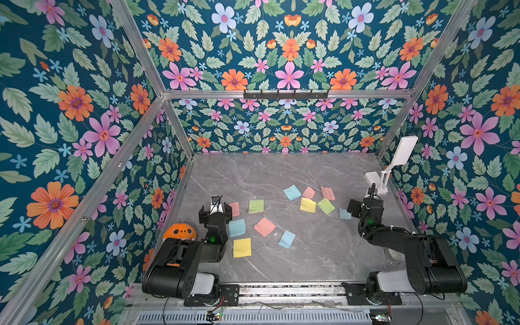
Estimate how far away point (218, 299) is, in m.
0.728
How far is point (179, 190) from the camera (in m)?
1.120
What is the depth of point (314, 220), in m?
0.953
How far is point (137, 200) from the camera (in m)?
0.815
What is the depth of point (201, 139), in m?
1.183
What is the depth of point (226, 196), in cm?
103.9
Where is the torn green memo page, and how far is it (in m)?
(325, 204), 1.006 m
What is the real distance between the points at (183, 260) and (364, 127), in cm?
107.6
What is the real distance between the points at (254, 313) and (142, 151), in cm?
78.1
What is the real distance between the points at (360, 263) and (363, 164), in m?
0.577
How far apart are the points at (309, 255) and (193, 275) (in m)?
0.525
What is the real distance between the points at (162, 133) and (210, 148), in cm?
29.8
